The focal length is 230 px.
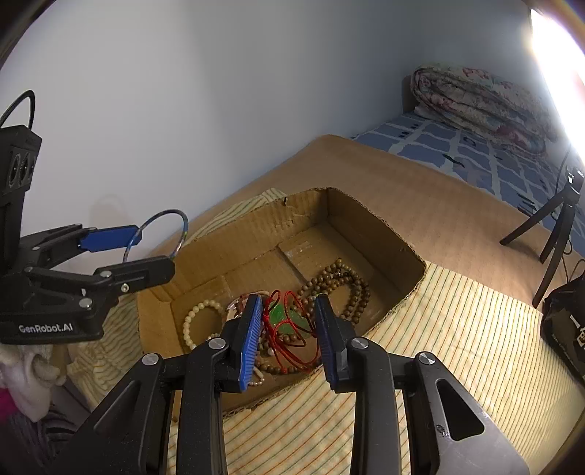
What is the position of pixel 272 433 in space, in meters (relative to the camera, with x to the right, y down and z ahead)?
(-0.014, 0.172, 0.147)

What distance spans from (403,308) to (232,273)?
20.8cm

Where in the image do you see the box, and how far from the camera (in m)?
(365,216), 0.238 m

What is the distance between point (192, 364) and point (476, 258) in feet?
1.168

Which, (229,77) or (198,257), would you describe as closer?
(198,257)

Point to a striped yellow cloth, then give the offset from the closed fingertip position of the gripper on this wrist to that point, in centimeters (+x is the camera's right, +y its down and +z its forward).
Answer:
(456, 329), offset (18.5, 5.9, 5.3)

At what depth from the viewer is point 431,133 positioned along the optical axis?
2.055 ft

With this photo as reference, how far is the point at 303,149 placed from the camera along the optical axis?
1.628 feet

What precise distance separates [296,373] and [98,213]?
0.346 meters

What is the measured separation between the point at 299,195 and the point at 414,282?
165mm

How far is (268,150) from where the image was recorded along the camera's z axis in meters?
0.441

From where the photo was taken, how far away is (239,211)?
0.359m

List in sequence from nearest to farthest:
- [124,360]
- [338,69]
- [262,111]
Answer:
[124,360] → [262,111] → [338,69]

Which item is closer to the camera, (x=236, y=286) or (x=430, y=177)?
(x=236, y=286)

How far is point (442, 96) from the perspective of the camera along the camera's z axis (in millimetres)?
640

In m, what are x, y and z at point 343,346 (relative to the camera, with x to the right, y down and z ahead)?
(0.020, 0.037, 0.072)

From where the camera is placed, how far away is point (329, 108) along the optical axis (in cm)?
50.4

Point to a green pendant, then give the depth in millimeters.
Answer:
(288,329), 203 millimeters

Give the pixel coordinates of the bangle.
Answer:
[182, 219]

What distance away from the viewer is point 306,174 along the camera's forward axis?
42.7cm

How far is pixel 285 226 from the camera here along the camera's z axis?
0.286m
